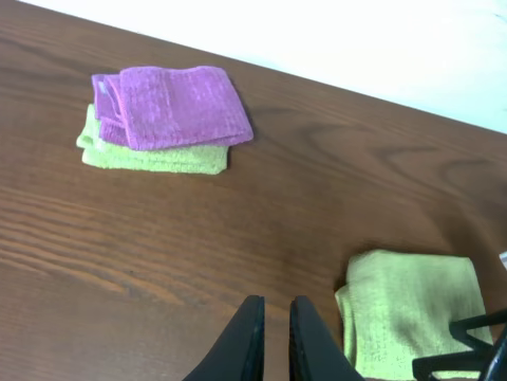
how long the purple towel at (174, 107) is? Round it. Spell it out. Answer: fifteen centimetres
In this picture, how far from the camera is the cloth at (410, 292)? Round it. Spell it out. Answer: thirty-seven centimetres
